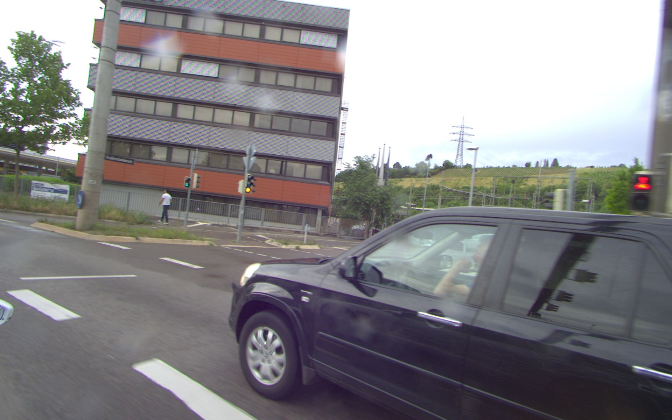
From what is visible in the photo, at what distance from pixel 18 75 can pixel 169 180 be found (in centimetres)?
1464

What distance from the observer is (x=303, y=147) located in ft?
104

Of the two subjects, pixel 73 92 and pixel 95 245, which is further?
pixel 73 92

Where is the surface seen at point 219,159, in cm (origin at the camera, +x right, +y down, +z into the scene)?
(-1091, -537, 3205)

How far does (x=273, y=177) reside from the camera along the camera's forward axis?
3150 centimetres

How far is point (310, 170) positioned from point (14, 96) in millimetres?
20348

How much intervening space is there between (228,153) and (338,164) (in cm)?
3079

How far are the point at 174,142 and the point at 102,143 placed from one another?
21.3m

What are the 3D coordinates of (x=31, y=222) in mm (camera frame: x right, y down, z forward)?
(-12117, 104, 13664)

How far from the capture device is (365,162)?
3226 centimetres

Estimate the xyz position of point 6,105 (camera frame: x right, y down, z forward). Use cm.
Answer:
(-1589, -525, 1656)

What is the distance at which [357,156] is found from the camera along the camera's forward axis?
107 feet

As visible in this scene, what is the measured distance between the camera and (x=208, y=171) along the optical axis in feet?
103

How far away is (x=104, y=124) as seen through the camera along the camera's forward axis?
11.8 metres

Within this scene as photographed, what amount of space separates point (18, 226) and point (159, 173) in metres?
20.6

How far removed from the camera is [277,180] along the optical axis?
3151 centimetres

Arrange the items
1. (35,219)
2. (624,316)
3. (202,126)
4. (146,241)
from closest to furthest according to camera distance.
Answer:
(624,316), (146,241), (35,219), (202,126)

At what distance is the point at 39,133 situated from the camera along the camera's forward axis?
20060 millimetres

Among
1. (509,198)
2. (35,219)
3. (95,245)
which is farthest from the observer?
(509,198)

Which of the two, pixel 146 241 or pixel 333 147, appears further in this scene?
pixel 333 147

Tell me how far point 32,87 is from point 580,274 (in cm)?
2339

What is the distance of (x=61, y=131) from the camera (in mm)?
18372

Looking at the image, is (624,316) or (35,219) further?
(35,219)
